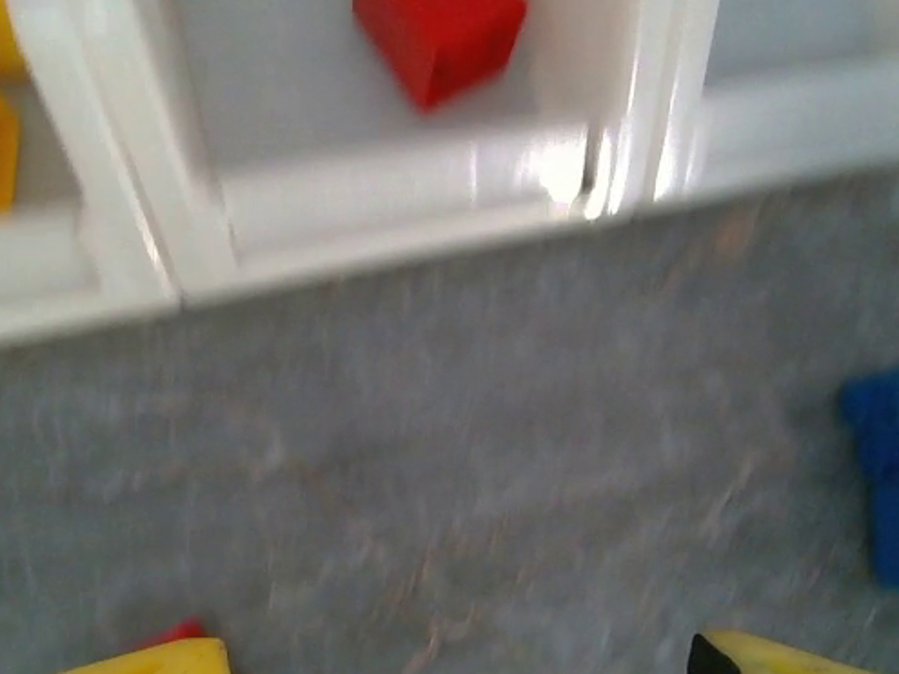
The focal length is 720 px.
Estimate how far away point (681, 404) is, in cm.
21.7
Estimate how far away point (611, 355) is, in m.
0.22
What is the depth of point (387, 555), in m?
0.20
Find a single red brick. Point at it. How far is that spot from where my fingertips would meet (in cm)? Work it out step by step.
Where the fingertips would meet: at (452, 671), depth ≈ 9.4 cm
Single red brick: at (438, 29), depth ≈ 18.3 cm
Ahead = object depth - fingertip depth = 18.3 - 9.4 = 8.9 cm
Right of the fingertips ≈ -0.2 cm
Down from the fingertips ≈ -13.2 cm
Distance = √(ahead² + right² + down²) = √(8.9² + (-0.2)² + (-13.2)²) = 15.9 cm
